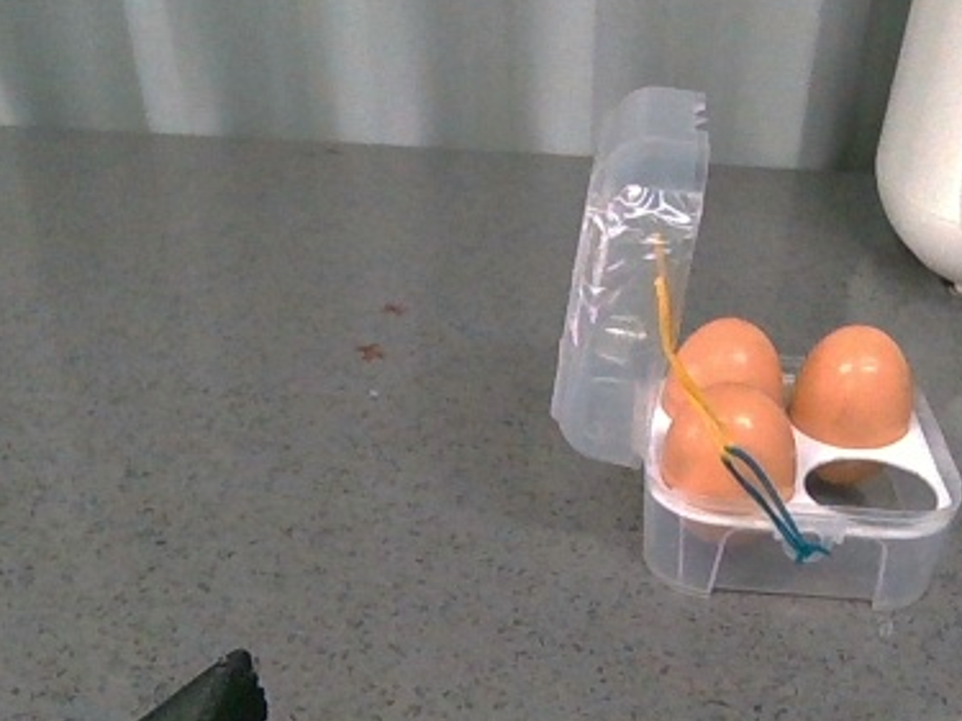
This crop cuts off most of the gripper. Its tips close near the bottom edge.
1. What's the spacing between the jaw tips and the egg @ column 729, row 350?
10.1 inches
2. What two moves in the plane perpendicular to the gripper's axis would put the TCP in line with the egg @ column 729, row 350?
1.6 inches right, 2.7 inches down
